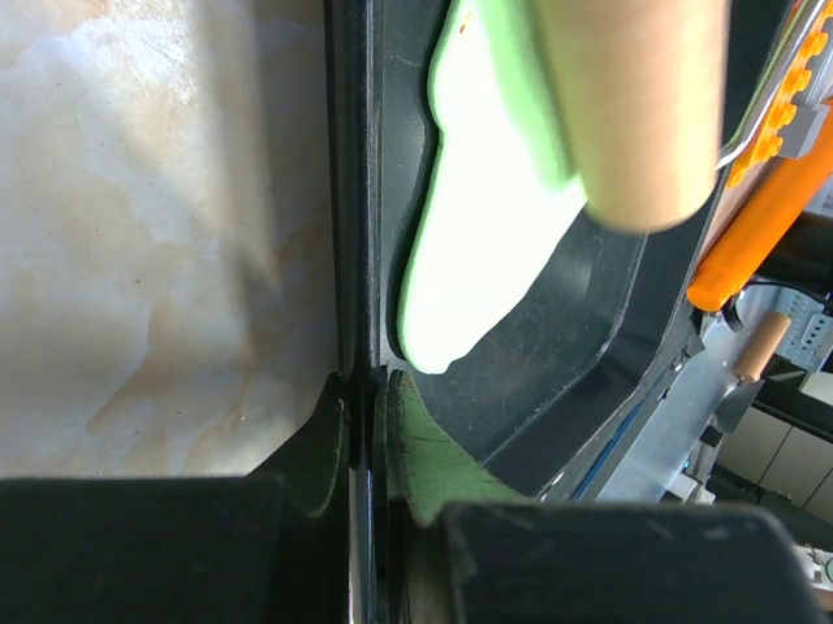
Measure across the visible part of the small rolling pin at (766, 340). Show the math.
Real size ≈ 10.5 cm
Opposite edges: (742, 379), (783, 313)
Apparent size = √((783 - 742)² + (379 - 313)²) = 78 px
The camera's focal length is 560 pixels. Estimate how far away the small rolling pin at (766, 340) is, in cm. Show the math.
Distance = focal length · real size / apparent size = 560 · 10.5 / 78 = 75.4 cm
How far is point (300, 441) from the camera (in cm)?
9.8
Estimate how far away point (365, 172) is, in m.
0.111
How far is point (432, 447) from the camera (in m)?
0.096
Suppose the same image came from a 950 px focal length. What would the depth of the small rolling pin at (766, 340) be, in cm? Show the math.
Distance = focal length · real size / apparent size = 950 · 10.5 / 78 = 127.9 cm
